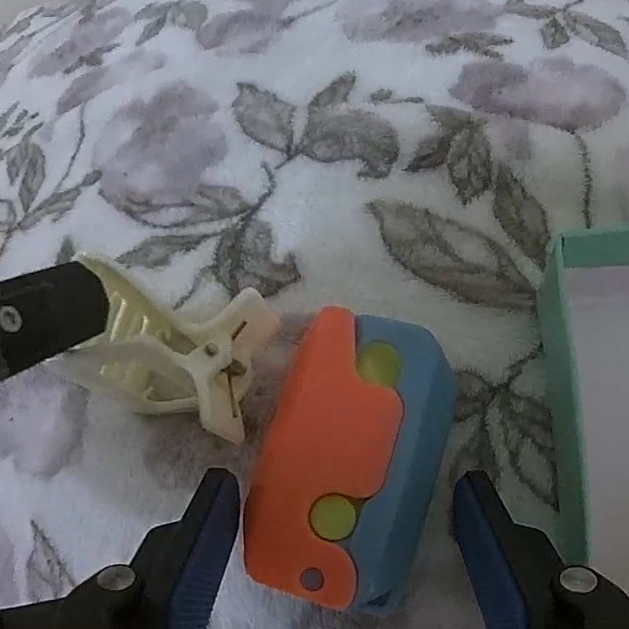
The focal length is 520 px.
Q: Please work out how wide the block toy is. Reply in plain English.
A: To fit around the block toy, the fingers should spread 0.043 m.
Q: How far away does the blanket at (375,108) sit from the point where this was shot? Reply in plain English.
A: The range from the camera to the blanket is 0.174 m.
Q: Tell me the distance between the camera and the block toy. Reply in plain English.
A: The block toy appears at a camera distance of 0.114 m.
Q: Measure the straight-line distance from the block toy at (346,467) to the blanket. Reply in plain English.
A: The distance from the block toy to the blanket is 0.129 m.
